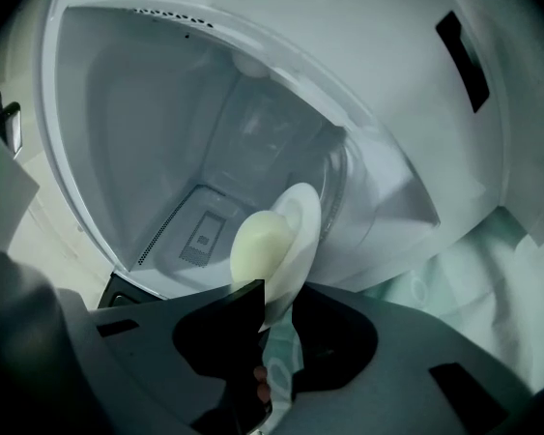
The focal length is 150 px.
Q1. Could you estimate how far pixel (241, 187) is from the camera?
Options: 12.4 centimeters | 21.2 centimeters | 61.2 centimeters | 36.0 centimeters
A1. 36.0 centimeters

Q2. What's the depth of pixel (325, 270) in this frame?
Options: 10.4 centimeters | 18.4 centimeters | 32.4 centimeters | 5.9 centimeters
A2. 10.4 centimeters

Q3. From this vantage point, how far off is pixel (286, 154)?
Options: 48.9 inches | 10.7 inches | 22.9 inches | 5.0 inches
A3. 10.7 inches

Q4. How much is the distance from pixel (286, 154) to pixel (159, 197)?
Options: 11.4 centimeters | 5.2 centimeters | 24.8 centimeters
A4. 24.8 centimeters

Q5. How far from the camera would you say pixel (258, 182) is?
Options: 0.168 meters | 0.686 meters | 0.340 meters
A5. 0.340 meters

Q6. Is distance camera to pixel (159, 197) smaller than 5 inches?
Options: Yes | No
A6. No

